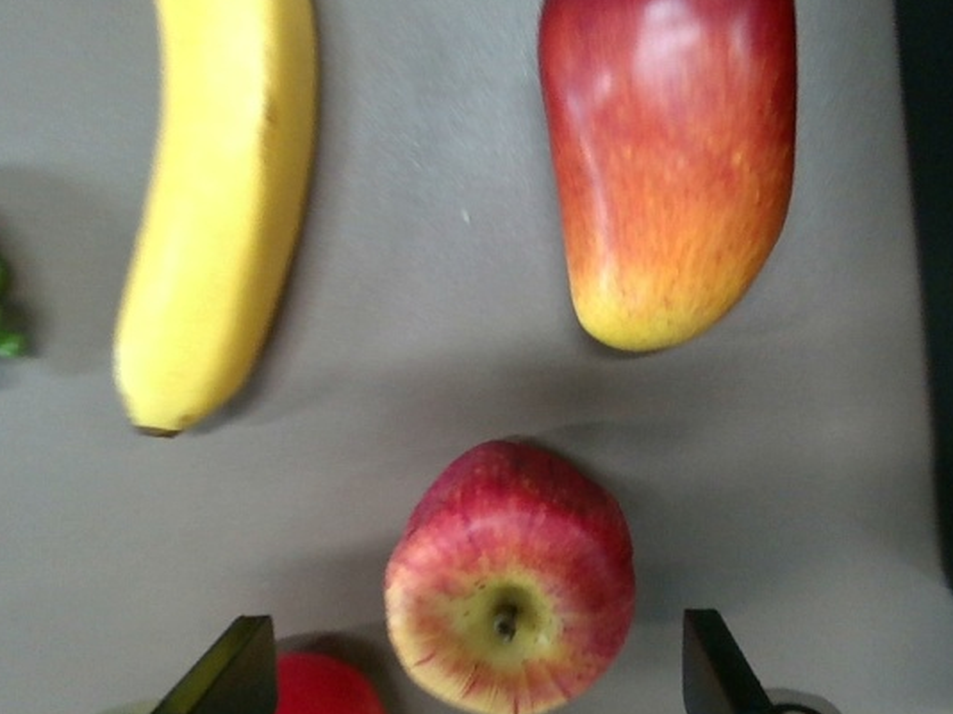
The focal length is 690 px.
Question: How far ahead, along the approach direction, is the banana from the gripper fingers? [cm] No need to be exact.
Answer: ~2 cm.

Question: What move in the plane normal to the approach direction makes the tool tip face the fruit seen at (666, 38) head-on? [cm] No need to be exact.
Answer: 4 cm right, then 13 cm up.

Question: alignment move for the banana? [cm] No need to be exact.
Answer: 7 cm left, then 9 cm up.

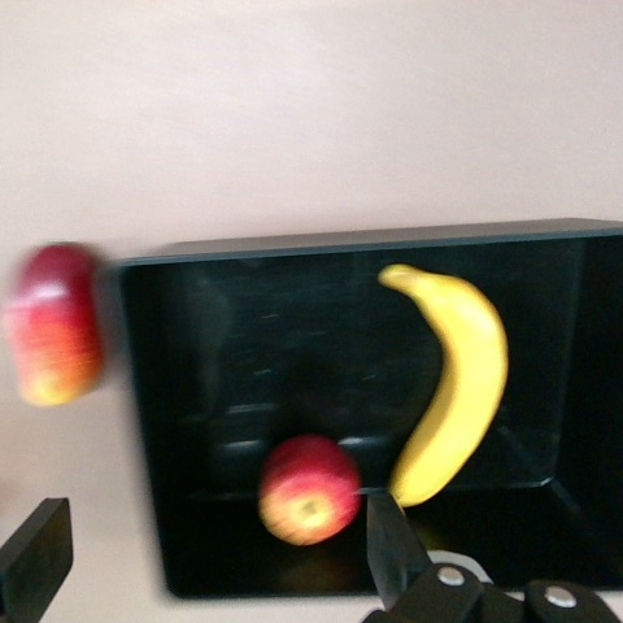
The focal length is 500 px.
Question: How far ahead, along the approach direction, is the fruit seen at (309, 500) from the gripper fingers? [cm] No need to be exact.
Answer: ~19 cm.

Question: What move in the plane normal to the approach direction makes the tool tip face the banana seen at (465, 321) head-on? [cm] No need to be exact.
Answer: 15 cm right, then 5 cm up.

